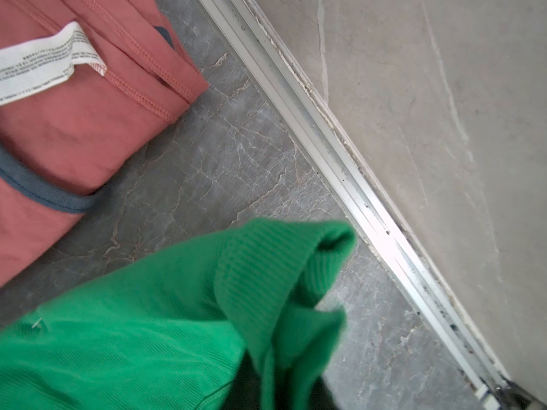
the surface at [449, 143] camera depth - 6.5 in.
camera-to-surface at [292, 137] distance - 8.1 in.
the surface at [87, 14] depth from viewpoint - 6.3 in.
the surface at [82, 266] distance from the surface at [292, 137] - 7.5 in.
